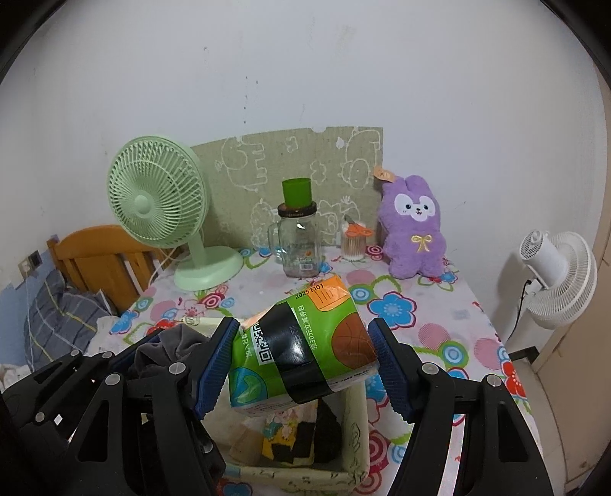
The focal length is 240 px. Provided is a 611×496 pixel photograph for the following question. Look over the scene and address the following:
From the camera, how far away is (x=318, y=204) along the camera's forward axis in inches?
20.97

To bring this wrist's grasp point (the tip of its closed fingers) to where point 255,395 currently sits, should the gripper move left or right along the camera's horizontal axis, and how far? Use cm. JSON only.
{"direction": "left", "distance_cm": 2.3}

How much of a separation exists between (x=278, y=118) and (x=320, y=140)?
0.105 meters

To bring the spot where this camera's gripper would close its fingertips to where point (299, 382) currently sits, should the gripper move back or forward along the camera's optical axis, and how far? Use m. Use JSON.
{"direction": "back", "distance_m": 0.037}

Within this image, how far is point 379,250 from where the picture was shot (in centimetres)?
52.9

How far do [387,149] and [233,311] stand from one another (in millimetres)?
455

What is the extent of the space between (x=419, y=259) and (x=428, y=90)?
14.92 inches

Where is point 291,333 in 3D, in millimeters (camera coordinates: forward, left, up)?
(105, 6, -33)

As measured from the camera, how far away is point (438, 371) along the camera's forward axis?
68 mm

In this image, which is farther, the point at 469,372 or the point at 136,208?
the point at 136,208

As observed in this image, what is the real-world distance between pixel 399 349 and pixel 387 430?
0.189 m

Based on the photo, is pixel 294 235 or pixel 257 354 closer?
pixel 257 354

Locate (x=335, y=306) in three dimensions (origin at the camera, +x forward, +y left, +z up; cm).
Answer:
(11.1, -1.5, -2.2)

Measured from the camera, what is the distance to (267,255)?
55.9 centimetres

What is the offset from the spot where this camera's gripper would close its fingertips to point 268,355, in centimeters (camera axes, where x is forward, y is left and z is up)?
(-2.9, 1.7, -0.6)

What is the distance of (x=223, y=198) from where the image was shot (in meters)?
0.546

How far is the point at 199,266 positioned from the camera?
0.491 meters

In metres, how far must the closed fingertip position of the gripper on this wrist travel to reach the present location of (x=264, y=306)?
0.283

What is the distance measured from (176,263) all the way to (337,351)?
1.930ft

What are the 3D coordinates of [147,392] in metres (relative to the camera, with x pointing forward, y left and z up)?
(0.060, 0.056, -0.047)

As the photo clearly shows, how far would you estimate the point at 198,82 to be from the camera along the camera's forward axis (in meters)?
0.391

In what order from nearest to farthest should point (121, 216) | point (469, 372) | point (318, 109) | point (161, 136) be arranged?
point (469, 372)
point (161, 136)
point (121, 216)
point (318, 109)

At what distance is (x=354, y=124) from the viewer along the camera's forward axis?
43.1 cm

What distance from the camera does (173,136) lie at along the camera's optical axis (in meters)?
0.463

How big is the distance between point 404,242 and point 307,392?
0.383 metres

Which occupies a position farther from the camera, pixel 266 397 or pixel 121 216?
pixel 121 216

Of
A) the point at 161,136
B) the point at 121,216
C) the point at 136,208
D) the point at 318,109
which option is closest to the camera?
the point at 161,136
